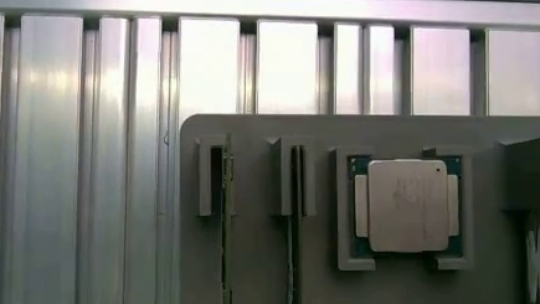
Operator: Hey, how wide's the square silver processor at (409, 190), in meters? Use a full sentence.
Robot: A gripper closing on the square silver processor at (409, 190) needs an opening of about 0.038 meters.
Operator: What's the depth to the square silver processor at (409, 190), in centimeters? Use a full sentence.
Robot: In camera coordinates, the square silver processor at (409, 190) has a depth of 22.5 centimeters.
